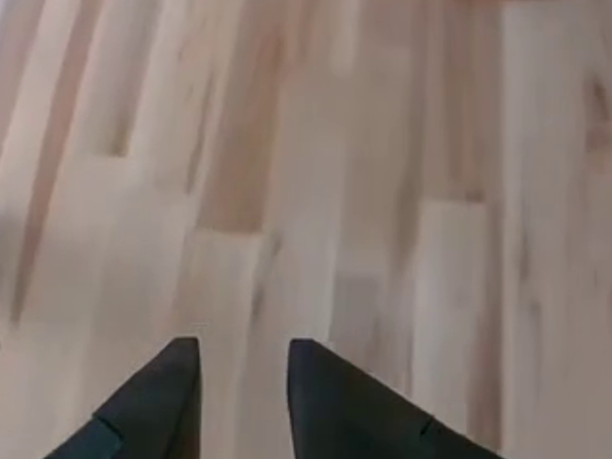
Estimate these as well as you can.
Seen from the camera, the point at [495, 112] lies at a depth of 39.5 cm.
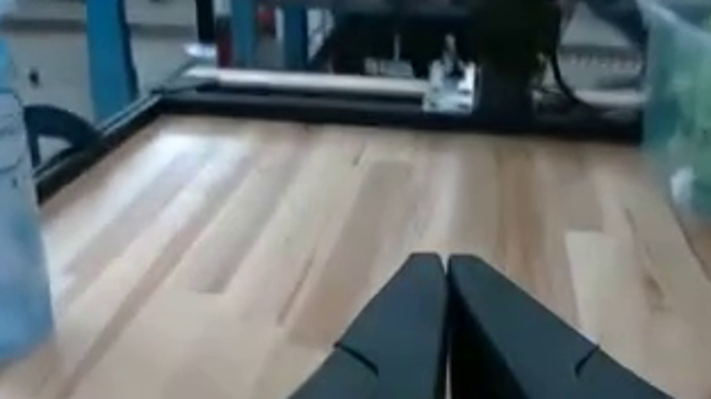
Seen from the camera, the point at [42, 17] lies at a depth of 525.2 cm.
